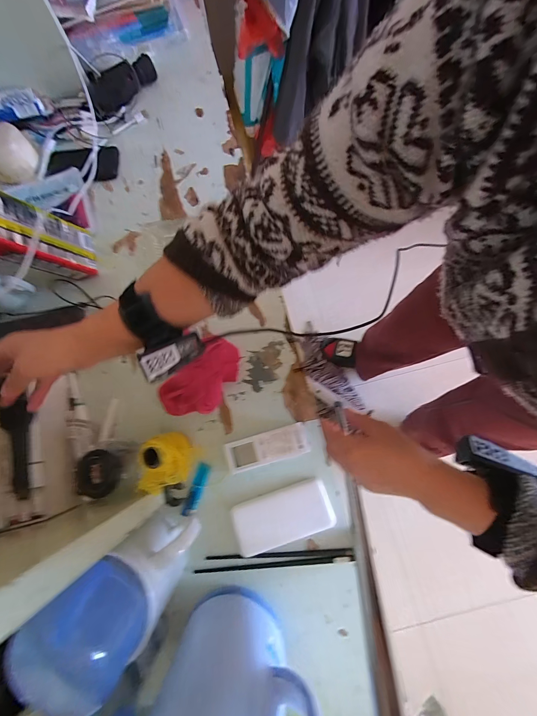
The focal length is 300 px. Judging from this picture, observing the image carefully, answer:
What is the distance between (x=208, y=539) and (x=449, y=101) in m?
0.515

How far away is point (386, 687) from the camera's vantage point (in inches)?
12.46

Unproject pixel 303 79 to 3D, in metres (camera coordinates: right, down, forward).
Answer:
(0.098, -0.827, 0.882)

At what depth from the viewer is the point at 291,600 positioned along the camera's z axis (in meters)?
0.418

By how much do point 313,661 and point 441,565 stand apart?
83.3cm

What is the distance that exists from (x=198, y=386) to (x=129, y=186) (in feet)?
1.354

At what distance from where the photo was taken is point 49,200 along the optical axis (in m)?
0.519

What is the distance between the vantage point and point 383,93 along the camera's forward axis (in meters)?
0.165

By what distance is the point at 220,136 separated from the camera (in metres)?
0.582

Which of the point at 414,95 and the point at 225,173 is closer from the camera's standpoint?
the point at 414,95

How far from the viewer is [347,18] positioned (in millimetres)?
789

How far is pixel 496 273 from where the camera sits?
8.42 inches

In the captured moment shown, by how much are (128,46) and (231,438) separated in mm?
769

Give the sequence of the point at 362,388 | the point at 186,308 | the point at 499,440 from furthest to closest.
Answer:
the point at 362,388, the point at 499,440, the point at 186,308

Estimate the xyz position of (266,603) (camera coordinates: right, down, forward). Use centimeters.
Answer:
(-0.5, 33.4, 41.3)

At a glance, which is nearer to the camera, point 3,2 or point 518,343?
point 518,343

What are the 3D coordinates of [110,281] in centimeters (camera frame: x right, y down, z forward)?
(-28.4, -13.6, 51.4)

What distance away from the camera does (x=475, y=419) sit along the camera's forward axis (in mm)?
724

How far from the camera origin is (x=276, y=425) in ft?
1.542

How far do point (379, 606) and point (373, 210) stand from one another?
1.523 feet

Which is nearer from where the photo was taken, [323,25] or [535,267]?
[535,267]

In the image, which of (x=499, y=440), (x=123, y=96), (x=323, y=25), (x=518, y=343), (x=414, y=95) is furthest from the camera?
(x=323, y=25)

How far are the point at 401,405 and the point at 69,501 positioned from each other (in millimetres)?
1033
